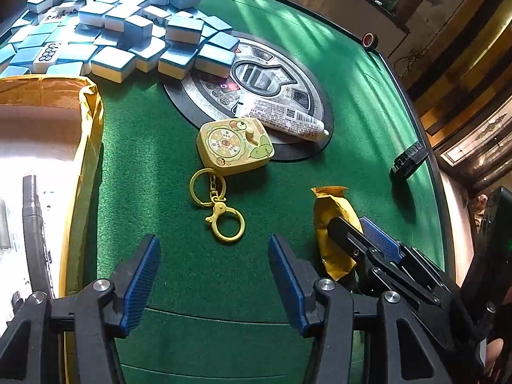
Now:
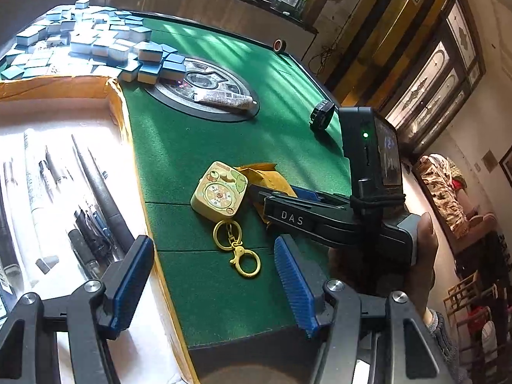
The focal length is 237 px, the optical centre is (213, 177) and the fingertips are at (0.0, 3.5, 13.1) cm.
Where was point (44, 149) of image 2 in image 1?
out of view
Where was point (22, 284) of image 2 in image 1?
out of view
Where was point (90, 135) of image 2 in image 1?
[47, 170]
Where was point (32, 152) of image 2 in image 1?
out of view
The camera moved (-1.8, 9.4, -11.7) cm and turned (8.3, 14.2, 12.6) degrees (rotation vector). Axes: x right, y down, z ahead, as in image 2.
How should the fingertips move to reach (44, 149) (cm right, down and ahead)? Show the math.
Same point in image 1: out of view, so can't triangulate
Depth by eye ~ 19.6 cm
Right of the camera ~ -17.2 cm
Down from the camera ~ -2.9 cm
Offset = (right, down, depth) - fingertips = (-17.2, -2.9, 19.6) - (0.0, 3.5, 13.1) = (-17.2, -6.4, 6.5) cm
Between the fingers? no
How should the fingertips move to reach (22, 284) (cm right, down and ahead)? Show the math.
Same point in image 1: out of view, so can't triangulate
Depth by eye ~ 12.0 cm
Right of the camera ~ -14.2 cm
Down from the camera ~ 8.0 cm
Offset = (right, down, depth) - fingertips = (-14.2, 8.0, 12.0) - (0.0, 3.5, 13.1) = (-14.2, 4.5, -1.1) cm
Between the fingers? no
